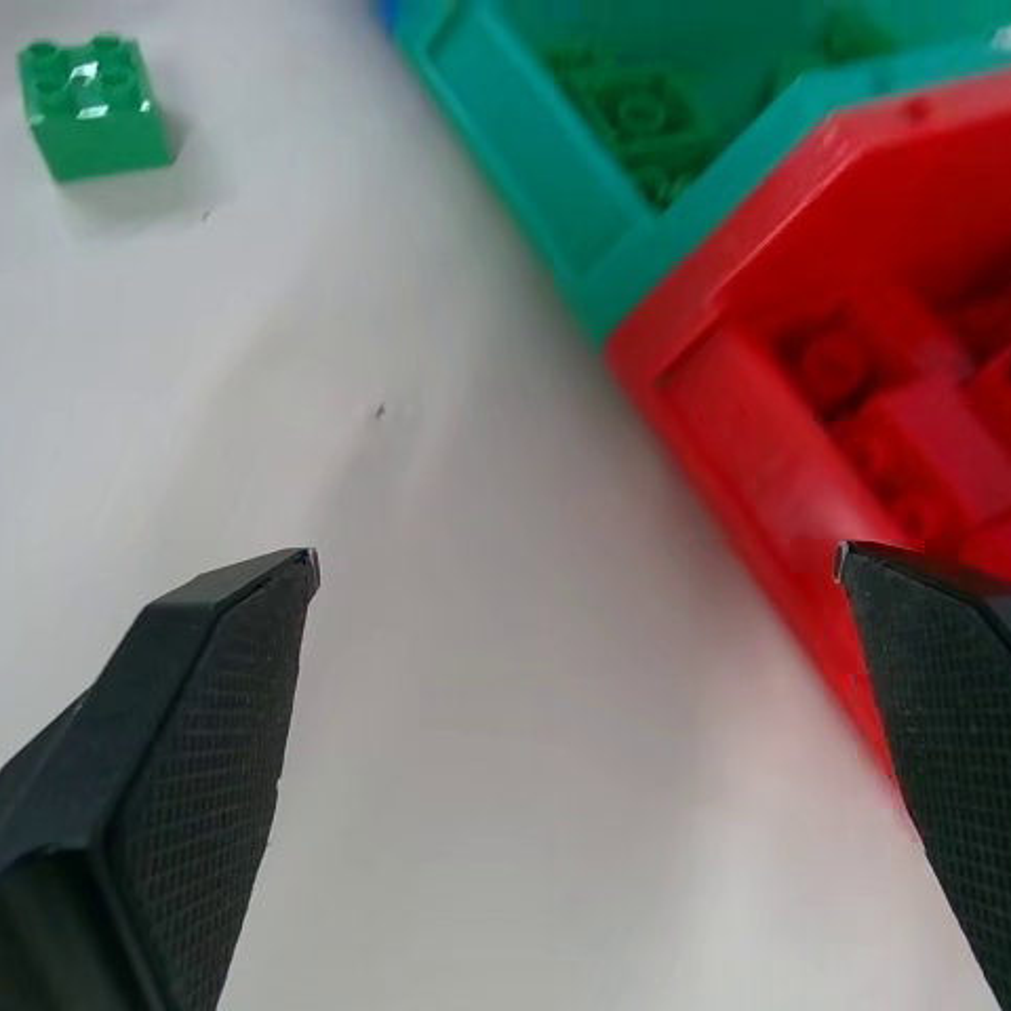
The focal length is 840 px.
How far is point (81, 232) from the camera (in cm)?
23.0
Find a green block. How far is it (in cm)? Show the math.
Pixel: (93, 110)
Edges: (85, 44), (105, 173)
Span in the image = sqrt((105 - 85)**2 + (173 - 44)**2) = 131 px
Real span ~ 3.3 cm
Distance = focal length * real span / span in the image = 840 * 3.3 / 131 = 21.2 cm
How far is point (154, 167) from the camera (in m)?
0.233
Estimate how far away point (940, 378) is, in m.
0.181
